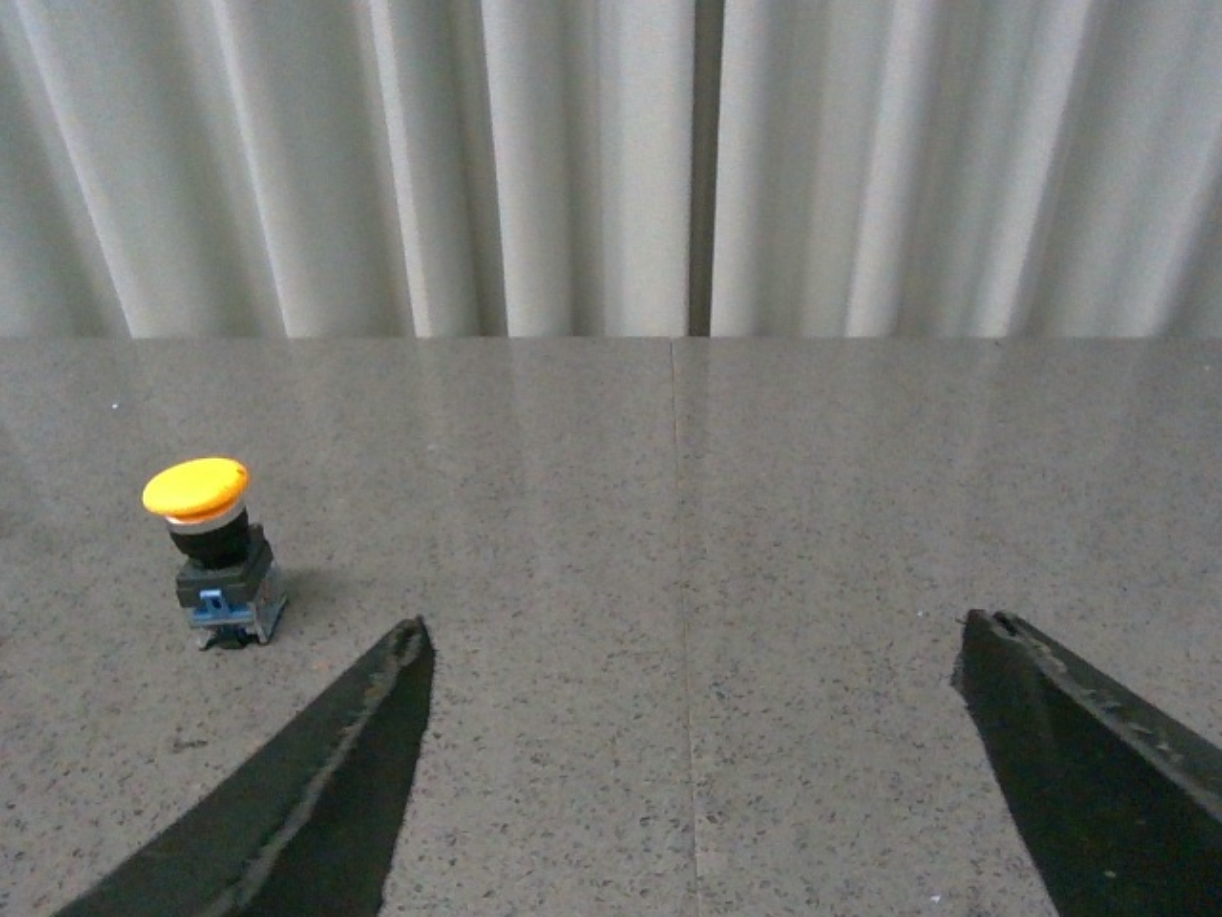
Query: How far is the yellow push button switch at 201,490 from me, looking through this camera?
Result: approx. 29.2 centimeters
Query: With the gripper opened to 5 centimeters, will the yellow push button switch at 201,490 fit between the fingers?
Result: yes
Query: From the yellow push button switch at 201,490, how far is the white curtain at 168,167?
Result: approx. 46.7 centimeters
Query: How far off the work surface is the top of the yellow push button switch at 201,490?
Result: approx. 7.8 centimeters
